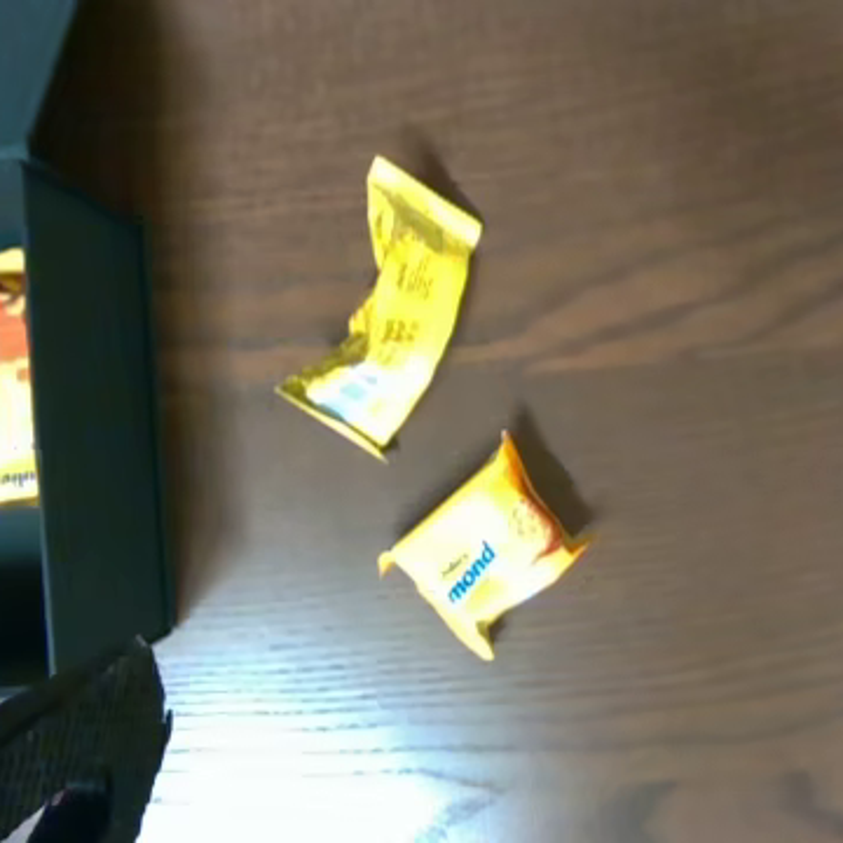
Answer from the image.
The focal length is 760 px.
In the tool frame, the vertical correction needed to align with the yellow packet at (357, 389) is 42 mm down.
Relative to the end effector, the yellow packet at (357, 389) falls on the left.
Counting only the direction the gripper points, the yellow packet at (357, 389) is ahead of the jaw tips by 202 mm.
